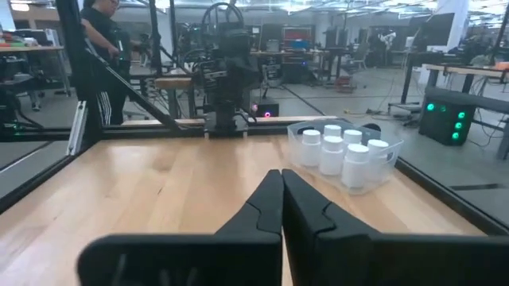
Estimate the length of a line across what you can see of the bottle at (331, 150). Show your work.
Actual size ≈ 7.7 cm
Edges: (329, 175), (333, 136)
Apparent size = √((333 − 329)² + (175 − 136)²) = 39 px
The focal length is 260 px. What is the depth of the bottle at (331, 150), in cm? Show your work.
Distance from the camera = focal length × actual size / apparent size = 260 × 7.7 / 39 = 51.3 cm
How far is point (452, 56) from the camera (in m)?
3.268
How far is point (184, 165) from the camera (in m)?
0.568
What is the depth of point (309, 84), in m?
4.975
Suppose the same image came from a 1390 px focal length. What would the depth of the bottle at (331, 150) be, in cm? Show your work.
Distance from the camera = focal length × actual size / apparent size = 1390 × 7.7 / 39 = 274.4 cm
